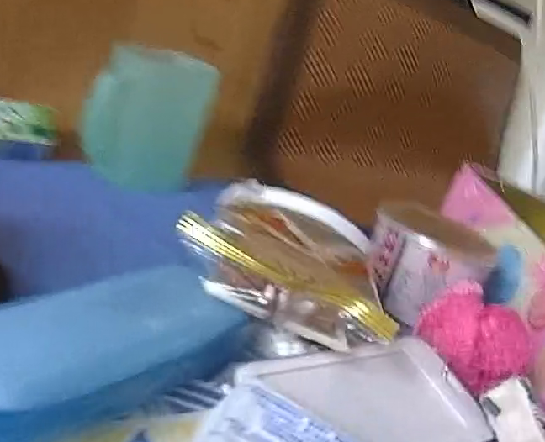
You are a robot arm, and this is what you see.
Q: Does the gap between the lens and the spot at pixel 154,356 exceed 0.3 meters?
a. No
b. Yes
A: a
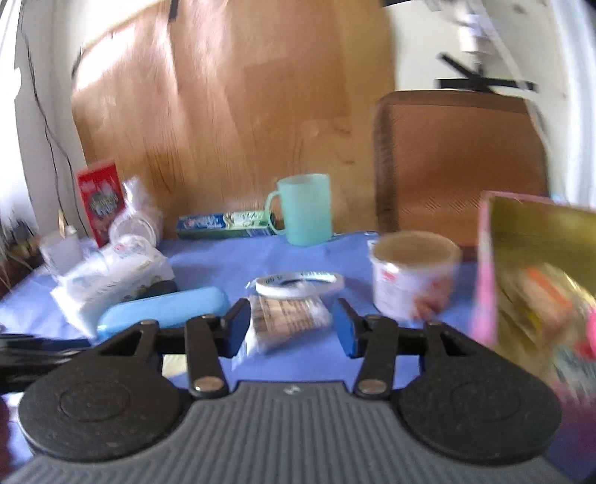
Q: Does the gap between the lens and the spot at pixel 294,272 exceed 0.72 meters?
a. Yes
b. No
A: b
